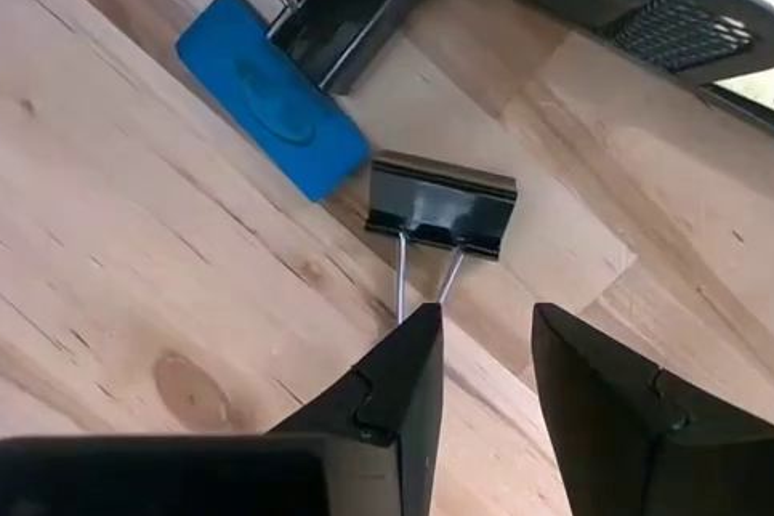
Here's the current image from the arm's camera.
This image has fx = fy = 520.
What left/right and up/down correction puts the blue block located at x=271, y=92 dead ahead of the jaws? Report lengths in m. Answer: 0.049 to the left; 0.045 up
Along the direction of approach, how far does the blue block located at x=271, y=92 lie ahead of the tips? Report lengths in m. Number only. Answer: 0.025
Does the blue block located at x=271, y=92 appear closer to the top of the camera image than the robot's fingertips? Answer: yes
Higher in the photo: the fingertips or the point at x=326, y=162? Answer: the point at x=326, y=162
